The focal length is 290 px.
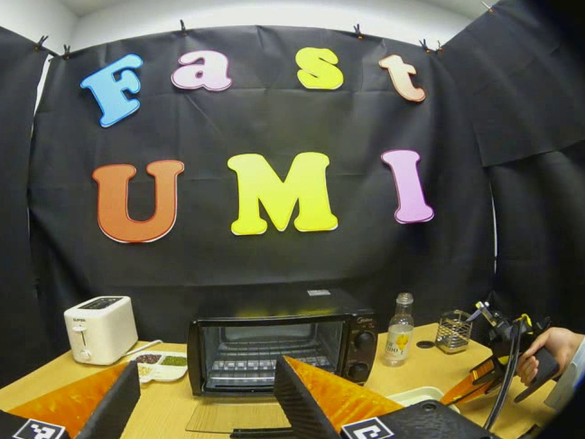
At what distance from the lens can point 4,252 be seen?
50.5cm

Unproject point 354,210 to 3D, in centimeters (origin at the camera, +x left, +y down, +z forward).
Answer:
(-20.0, -3.6, 91.1)

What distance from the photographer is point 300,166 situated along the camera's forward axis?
2.954 feet

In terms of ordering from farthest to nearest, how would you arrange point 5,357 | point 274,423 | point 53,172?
1. point 53,172
2. point 5,357
3. point 274,423

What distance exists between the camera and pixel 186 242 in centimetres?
81.1

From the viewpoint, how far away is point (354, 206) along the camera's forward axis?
2.994 ft

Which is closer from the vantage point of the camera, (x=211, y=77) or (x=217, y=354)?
(x=217, y=354)

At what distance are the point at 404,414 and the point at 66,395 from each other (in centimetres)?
13.0

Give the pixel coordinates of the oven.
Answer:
(281, 347)

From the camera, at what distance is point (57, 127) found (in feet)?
2.336

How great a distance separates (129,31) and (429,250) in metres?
1.605

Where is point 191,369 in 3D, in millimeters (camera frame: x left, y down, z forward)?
(154, 290, 404)

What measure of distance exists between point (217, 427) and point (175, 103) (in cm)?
103.7

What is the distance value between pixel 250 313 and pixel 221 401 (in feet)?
0.653

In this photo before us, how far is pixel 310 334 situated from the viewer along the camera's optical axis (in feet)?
2.132

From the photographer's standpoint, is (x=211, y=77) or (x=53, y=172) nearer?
(x=53, y=172)

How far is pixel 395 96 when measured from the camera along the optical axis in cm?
100.7

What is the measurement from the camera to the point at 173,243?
80.2cm
